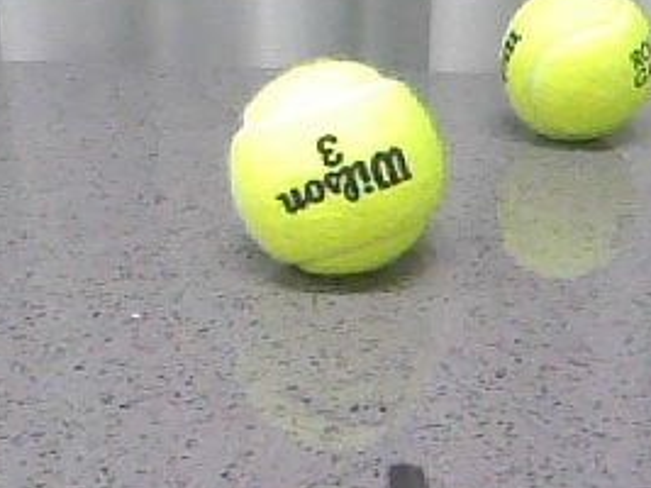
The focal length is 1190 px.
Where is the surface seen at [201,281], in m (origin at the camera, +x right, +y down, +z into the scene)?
(-0.040, 0.012, 0.383)

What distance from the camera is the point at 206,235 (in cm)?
42.1

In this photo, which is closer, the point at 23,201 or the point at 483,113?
the point at 23,201

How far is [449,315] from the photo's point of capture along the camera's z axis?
14.07 inches

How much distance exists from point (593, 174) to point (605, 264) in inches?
3.75

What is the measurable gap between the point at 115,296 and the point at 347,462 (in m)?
0.119

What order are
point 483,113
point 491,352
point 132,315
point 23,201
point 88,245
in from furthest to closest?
point 483,113, point 23,201, point 88,245, point 132,315, point 491,352

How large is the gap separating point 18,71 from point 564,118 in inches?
11.48

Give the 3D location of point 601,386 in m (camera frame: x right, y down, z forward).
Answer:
(0.074, 0.038, 0.317)

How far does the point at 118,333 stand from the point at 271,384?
5.5 cm

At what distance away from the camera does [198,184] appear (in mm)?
470

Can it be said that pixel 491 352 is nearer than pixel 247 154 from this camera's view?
Yes

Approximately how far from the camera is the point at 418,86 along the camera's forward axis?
61.1 cm

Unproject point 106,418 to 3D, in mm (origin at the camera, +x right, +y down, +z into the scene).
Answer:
(-55, 44, 303)

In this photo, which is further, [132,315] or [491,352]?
[132,315]

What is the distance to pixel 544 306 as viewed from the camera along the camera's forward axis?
0.364 meters

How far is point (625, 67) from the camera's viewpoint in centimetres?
49.4

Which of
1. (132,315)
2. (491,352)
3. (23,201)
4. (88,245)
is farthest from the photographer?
(23,201)

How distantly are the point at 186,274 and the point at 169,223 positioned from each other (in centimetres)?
4.8

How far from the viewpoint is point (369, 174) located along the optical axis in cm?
35.5

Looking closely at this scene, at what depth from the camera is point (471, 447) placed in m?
0.289

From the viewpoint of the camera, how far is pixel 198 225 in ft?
1.406
